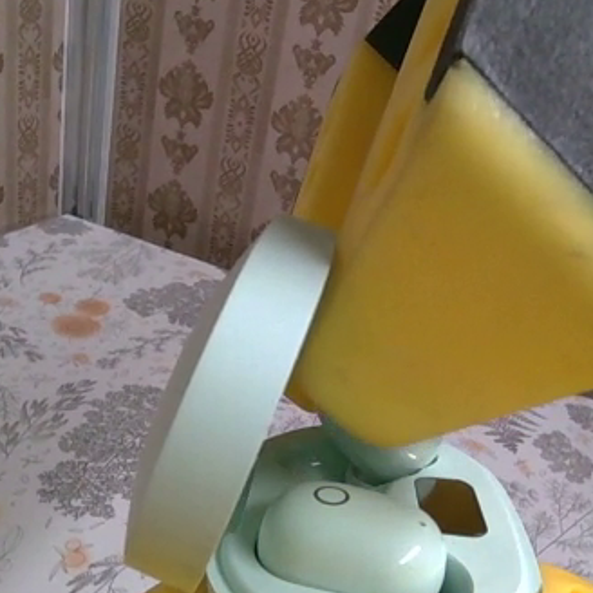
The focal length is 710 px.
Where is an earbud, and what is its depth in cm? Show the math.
Position in the image: (340, 539)
Opposite edges: (264, 514), (443, 572)
Span in pixels = √((443 − 264)² + (572 − 514)²) = 188 px
Actual span ≈ 2.1 cm
Distance = focal length × actual span ÷ span in pixels = 710 × 2.1 ÷ 188 = 7.9 cm
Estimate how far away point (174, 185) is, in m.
0.841
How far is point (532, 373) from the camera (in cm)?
7.0
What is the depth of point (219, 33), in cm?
75.2
